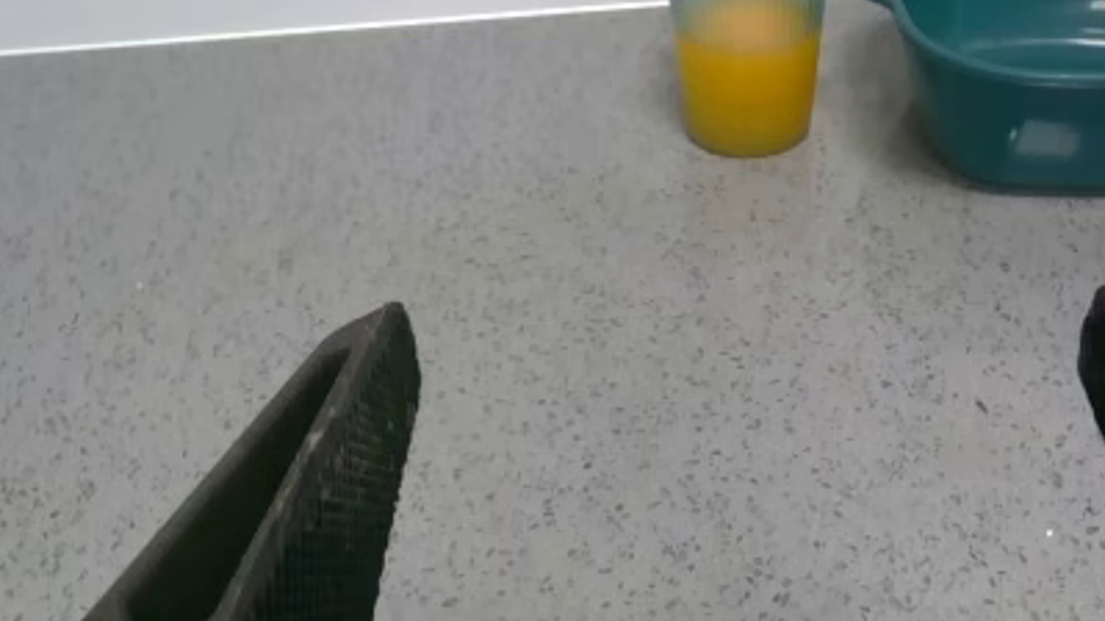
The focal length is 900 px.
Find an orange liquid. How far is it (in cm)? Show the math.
Pixel: (746, 45)
Edges: (682, 76), (815, 76)
Size in pixels = 815 − 682 = 133 px
Real size ≈ 6.9 cm
Depth = focal length × real size / size in pixels = 900 × 6.9 / 133 = 46.7 cm
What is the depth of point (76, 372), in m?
0.40
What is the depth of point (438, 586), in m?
0.31
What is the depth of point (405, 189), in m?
0.49
